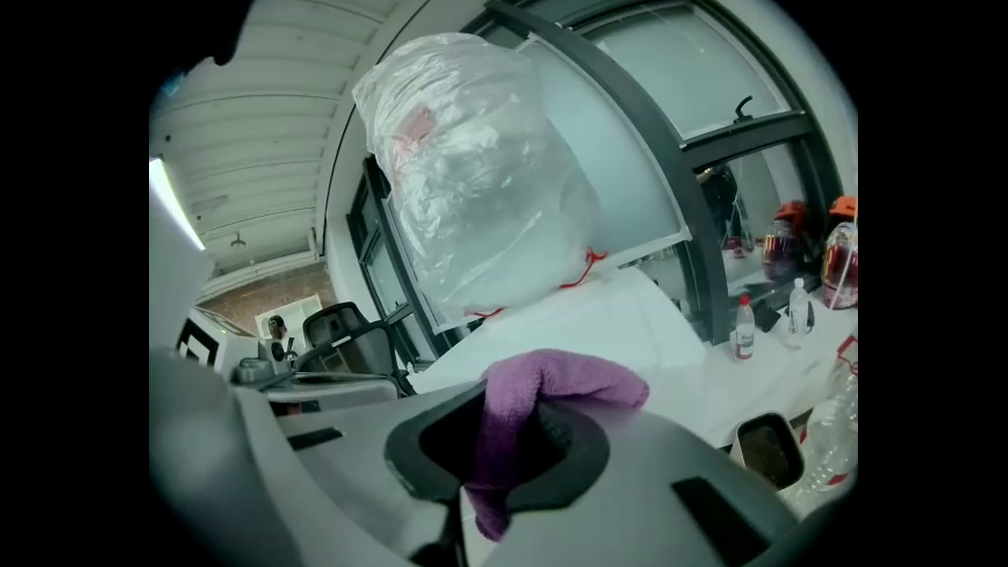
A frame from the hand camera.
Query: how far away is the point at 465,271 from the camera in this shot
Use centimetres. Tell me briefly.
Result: About 17.0 cm from the camera.
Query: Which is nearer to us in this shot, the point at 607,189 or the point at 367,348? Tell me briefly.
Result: The point at 607,189, I think.
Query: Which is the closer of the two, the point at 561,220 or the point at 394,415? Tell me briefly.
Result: Closer: the point at 394,415
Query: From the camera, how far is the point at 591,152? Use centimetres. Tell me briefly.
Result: It's roughly 55.5 cm from the lens.
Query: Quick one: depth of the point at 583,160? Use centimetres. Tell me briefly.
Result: About 58.0 cm.
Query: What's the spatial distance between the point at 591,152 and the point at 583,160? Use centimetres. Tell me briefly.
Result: ~4.6 cm
